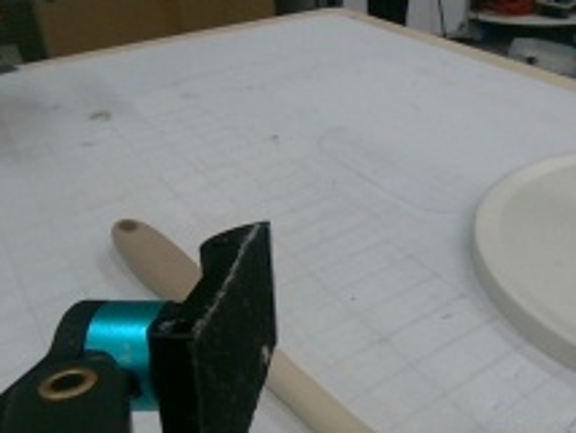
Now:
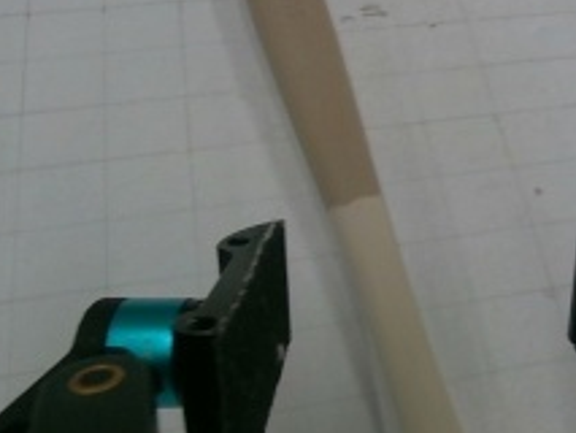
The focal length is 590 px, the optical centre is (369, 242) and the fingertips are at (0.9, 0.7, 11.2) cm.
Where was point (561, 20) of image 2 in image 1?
[329, 220]
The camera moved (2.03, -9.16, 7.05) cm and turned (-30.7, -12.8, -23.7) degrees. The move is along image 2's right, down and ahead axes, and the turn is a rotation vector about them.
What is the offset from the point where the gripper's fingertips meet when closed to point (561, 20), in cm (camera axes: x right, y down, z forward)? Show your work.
In image 1: (329, 220)
Lens distortion: small
With the camera's turn undone = (329, 220) rotated by (30.7, 12.8, 23.7) degrees = (557, -120)
Shift in y = -120 - 20 = -140 px
Pixels from centre = -120 - 242 = -362 px
Depth = (focal length × move down - pixels from centre × move ahead) / shift = (590 × (-9.16) - (-362) × 7.05) / (-140) = (-5404.4 - (-2552.1)) / (-140) = -2852.3 / (-140) = 20.4 cm
Right of the camera = (x - centre x) × depth / focal length = (561 - 369) × 20.4 / 590 = 6.6 cm
Down from the camera = (y - centre y) × depth / focal length = (20 - 242) × 20.4 / 590 = -7.7 cm
Offset = (right, down, depth) - fingertips = (6.6, -7.7, 20.4) - (0.9, 0.7, 11.2) = (5.7, -8.4, 9.2) cm
Between the fingers? no
